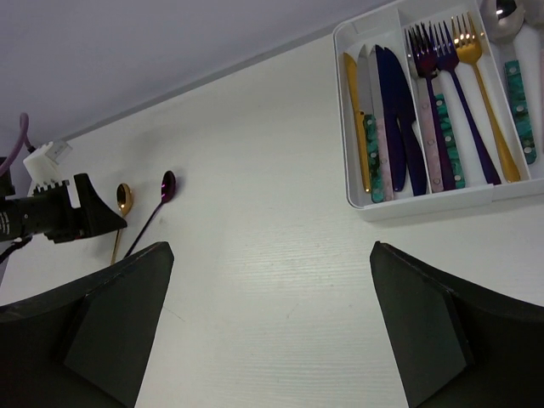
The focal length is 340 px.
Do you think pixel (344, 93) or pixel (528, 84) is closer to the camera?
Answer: pixel (528, 84)
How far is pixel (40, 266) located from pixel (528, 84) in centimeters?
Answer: 84.3
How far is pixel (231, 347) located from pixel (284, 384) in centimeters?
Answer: 8.0
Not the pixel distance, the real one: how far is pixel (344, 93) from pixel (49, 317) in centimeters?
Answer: 40.8
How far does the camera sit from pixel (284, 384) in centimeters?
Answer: 36.2
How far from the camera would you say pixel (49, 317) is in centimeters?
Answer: 7.0
